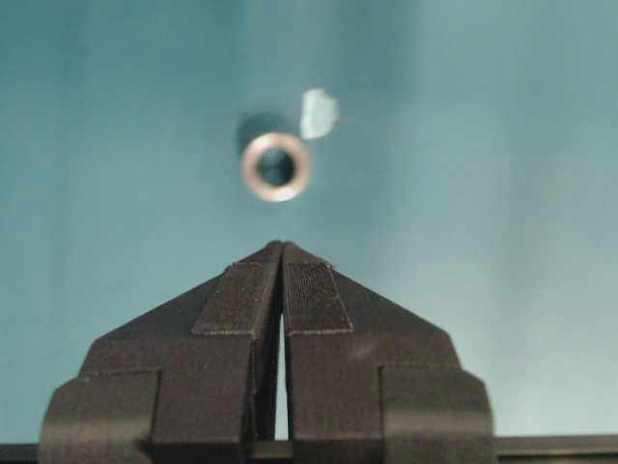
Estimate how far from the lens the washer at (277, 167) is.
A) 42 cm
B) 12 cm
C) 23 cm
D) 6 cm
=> C
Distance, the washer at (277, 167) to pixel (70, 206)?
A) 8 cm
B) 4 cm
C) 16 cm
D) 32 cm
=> A
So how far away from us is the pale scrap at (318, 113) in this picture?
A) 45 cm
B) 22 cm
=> B
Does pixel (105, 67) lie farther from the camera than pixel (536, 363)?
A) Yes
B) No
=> B
